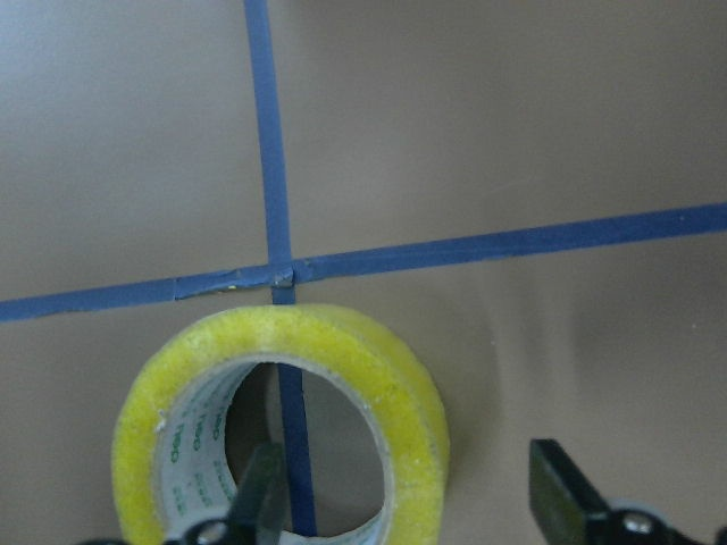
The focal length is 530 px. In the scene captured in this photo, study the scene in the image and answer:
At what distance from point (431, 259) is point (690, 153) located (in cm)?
9.9

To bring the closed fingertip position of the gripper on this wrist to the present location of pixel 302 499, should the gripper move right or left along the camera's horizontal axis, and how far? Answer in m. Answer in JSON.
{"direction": "left", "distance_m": 0.037}

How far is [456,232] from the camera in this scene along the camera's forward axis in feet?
0.67

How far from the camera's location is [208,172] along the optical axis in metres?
0.23

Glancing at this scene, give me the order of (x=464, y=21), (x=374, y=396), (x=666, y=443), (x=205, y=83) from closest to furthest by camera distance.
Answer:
(x=374, y=396)
(x=666, y=443)
(x=464, y=21)
(x=205, y=83)

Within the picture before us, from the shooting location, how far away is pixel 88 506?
23.4 centimetres

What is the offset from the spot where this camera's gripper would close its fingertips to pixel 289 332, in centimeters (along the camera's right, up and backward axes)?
(-3.6, 3.9, -0.7)

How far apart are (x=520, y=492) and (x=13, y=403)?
0.23 metres

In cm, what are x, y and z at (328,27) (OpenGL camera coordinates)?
(-1.5, 10.2, -21.8)

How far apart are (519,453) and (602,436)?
0.03 metres

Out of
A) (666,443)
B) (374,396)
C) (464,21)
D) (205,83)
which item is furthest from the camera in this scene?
(205,83)

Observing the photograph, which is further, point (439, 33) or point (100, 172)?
point (100, 172)

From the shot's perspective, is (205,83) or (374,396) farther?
(205,83)

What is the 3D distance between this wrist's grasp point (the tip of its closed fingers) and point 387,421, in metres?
0.01

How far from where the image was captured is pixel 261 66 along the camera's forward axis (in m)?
0.22

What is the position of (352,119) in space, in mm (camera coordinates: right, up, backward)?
(-5, 63, -214)

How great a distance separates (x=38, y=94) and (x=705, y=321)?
299mm

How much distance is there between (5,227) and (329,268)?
161mm

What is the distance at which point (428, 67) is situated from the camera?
20.8 centimetres

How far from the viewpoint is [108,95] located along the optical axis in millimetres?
239

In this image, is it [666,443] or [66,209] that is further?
[66,209]

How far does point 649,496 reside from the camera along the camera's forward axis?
18.6 cm

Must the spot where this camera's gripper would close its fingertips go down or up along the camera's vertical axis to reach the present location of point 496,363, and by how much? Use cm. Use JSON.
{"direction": "up", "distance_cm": 2.4}

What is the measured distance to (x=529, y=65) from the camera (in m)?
0.20

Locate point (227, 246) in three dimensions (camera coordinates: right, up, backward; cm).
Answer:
(-5.8, 1.2, -22.4)

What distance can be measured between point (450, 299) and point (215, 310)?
0.10 metres

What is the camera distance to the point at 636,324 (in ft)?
0.62
